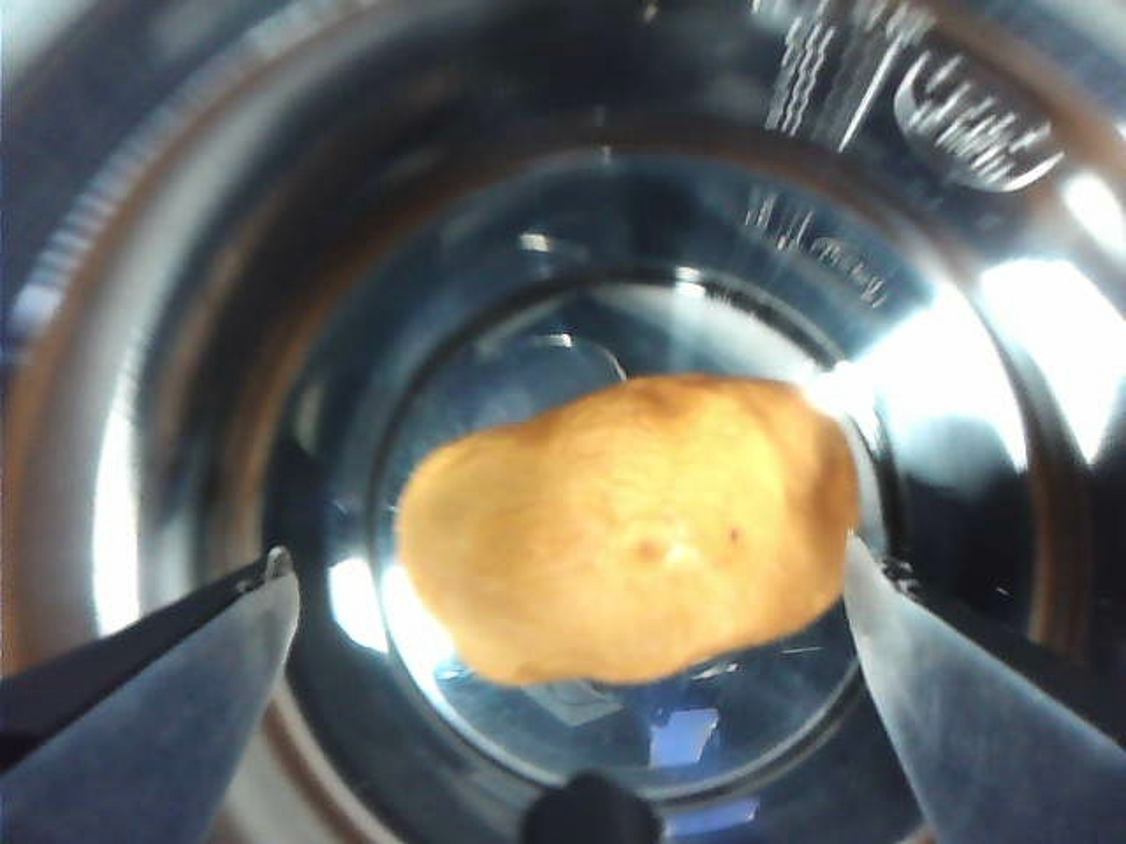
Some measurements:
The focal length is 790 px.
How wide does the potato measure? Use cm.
Approximately 5.6 centimeters.

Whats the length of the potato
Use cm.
Approximately 9.1 centimeters.

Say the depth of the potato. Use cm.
Approximately 14.2 centimeters.

